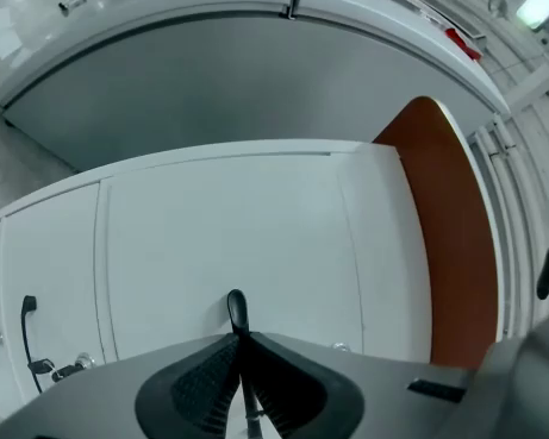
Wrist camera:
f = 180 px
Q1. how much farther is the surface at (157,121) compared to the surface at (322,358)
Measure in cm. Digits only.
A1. 31.0

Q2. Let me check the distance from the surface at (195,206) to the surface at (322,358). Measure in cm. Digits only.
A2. 11.1

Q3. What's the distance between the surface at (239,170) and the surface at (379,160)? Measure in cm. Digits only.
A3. 12.3

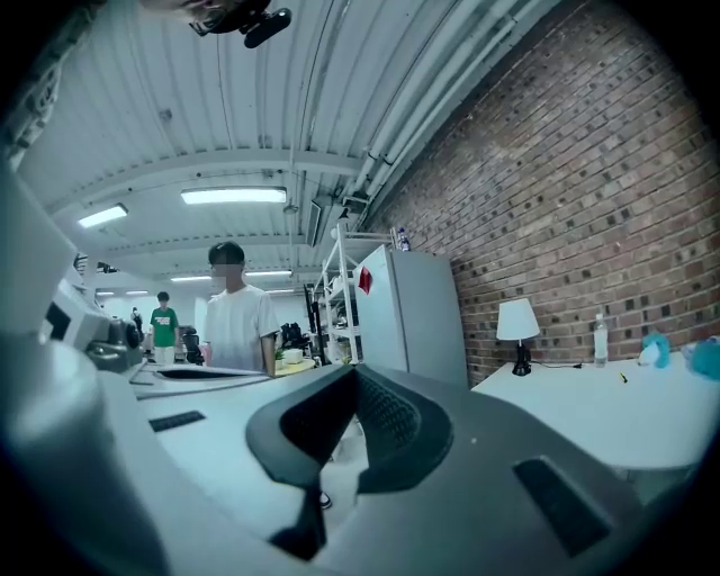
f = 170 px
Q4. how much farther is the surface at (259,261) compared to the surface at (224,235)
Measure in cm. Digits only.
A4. 126.1

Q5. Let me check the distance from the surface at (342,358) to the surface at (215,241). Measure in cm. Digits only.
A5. 317.4

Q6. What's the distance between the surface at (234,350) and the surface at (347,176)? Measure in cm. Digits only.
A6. 219.9

